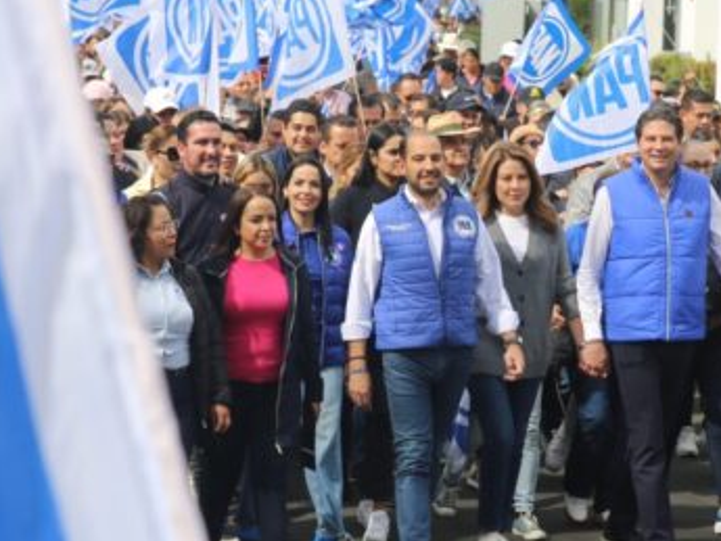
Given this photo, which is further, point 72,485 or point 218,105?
point 218,105

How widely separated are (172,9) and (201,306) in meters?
7.70

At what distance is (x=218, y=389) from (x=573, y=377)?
2.48 meters

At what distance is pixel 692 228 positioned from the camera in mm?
8702

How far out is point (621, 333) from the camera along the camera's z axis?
8.70m

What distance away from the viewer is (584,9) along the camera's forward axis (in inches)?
1928

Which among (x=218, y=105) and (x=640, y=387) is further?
(x=218, y=105)

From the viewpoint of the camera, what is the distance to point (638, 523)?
9.15 meters

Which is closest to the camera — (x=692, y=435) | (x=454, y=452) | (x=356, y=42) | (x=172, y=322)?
(x=172, y=322)

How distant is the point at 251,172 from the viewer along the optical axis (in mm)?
8499

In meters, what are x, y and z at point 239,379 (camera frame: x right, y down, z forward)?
(-0.47, 0.43, 8.33)

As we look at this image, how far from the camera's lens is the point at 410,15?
21.3 m

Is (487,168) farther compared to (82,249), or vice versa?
(487,168)

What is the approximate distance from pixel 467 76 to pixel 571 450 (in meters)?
12.3

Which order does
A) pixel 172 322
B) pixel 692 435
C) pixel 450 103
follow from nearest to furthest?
pixel 172 322 → pixel 692 435 → pixel 450 103

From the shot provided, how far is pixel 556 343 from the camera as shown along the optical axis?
32.7 ft

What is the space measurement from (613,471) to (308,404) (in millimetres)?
1485

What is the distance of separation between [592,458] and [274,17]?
7162mm

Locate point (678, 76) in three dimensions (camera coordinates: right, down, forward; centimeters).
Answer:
(506, -310, 3345)

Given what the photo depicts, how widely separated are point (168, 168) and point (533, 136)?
121 inches

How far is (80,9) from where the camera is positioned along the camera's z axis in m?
17.1

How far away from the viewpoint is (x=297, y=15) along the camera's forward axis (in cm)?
1399

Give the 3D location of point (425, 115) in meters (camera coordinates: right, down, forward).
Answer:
(0.43, -1.02, 13.91)
